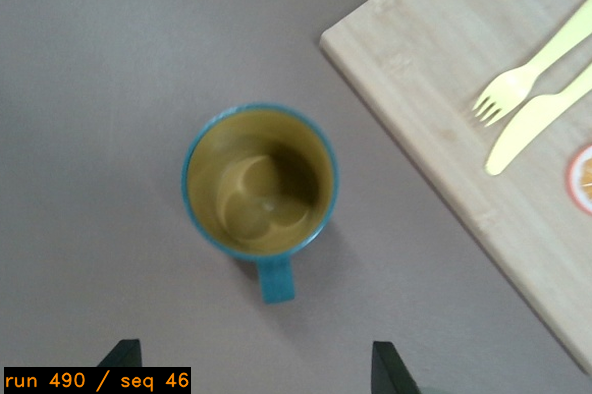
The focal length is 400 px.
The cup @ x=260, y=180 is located 16.3 cm from the end effector's fingertips.
